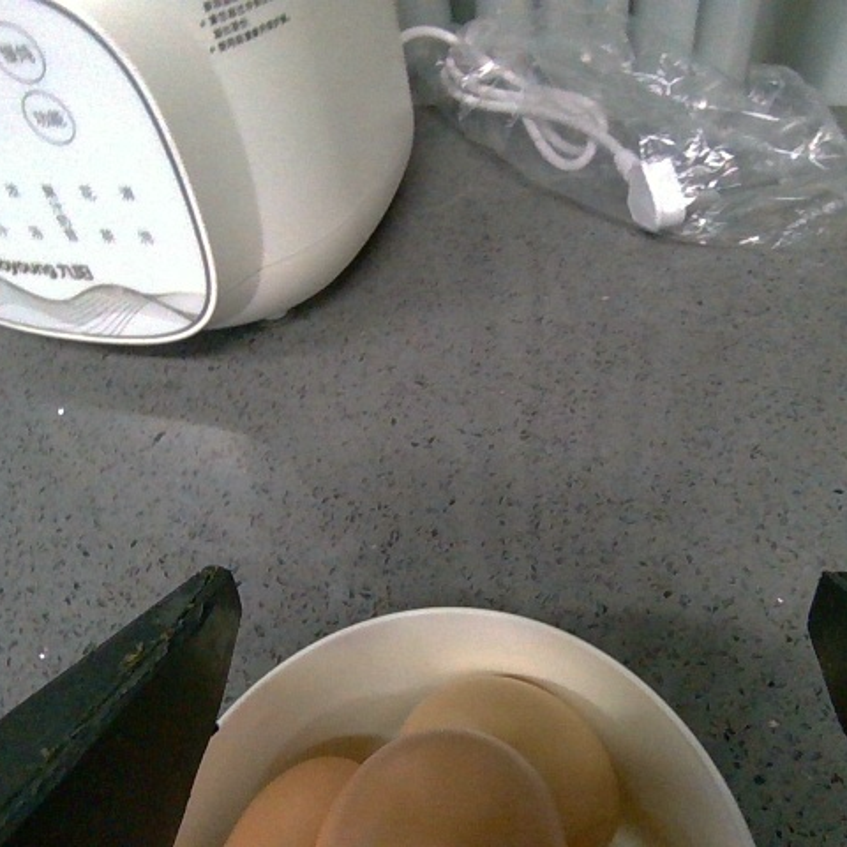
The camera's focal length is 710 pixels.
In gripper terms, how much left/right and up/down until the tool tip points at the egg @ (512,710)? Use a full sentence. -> In the wrist camera view, aligning the jaws with the egg @ (512,710) takes a move of 4 mm to the right and 57 mm down.
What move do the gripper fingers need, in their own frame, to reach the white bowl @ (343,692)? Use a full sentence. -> The end effector reaches the white bowl with its fingertips after moving 35 mm to the left, 64 mm down and 35 mm forward.
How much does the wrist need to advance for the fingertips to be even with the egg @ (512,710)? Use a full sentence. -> Depth-wise, along the approach, the egg @ (512,710) lies in front of the fingers by 25 mm.
